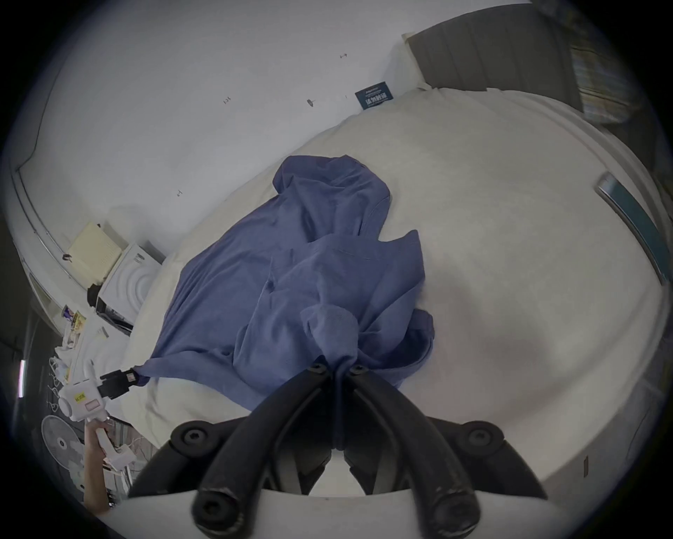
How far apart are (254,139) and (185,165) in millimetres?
472

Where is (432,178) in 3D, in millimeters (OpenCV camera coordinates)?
(124, -118, 223)

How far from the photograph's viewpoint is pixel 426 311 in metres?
0.139

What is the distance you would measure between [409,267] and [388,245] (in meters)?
0.033

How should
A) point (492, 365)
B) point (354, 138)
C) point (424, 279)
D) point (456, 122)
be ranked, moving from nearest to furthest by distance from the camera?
point (492, 365) → point (424, 279) → point (456, 122) → point (354, 138)

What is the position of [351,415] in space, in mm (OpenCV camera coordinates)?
(7, 66, 74)

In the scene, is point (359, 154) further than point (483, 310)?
Yes

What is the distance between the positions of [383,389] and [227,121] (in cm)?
122.0

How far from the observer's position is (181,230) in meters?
1.170

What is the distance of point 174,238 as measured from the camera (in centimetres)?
120.0

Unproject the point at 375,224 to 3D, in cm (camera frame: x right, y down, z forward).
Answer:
(4.4, -5.2, 22.0)

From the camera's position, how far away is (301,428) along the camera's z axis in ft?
0.197

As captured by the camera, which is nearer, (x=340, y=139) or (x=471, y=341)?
(x=471, y=341)

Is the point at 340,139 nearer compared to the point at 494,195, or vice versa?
the point at 494,195

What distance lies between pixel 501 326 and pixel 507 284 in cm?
3.4

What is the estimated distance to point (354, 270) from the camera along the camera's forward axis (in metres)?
0.176

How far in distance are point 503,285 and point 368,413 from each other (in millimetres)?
134

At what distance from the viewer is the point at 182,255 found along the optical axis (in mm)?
728

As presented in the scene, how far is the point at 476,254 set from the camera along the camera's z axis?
142mm

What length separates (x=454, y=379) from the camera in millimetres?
103

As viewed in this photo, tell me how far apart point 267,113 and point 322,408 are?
1148 mm

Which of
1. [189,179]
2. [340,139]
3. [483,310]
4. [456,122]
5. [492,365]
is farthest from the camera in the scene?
[189,179]

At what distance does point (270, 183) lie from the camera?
23.46 inches
